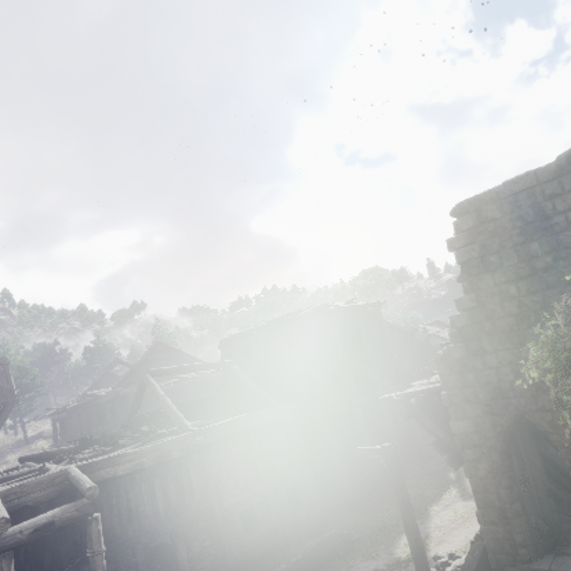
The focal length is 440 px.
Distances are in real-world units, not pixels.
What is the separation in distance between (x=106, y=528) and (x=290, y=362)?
12.3 m

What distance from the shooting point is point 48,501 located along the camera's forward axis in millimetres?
15391

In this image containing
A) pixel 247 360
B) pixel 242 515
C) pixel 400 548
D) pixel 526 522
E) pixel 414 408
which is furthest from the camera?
pixel 247 360

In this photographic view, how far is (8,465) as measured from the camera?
128 feet

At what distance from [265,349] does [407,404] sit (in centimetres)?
1455

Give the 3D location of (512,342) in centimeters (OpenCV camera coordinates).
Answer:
(589, 152, 1087)

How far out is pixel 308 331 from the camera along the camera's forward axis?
80.5 ft

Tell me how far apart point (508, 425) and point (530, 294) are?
352 centimetres

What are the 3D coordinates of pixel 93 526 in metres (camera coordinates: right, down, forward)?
(-5.80, 7.41, 13.93)

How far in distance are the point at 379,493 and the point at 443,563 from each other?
900 centimetres

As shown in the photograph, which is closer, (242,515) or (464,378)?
(464,378)

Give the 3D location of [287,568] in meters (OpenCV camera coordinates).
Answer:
(0.14, 10.24, 15.68)

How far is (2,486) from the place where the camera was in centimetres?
1696

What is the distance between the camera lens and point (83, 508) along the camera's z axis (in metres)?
13.9

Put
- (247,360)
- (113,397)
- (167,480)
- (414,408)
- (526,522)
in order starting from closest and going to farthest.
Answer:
(526,522), (414,408), (167,480), (247,360), (113,397)

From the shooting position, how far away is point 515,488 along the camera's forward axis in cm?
1116

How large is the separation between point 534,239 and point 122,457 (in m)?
15.9

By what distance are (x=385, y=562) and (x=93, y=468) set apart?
11014mm

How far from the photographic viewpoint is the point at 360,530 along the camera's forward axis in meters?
19.1

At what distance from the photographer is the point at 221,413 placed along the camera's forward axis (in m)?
26.2

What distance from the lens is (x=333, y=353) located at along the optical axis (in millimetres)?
25135

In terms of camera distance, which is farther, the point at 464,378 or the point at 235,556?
the point at 235,556

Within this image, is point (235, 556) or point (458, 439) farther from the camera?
point (235, 556)
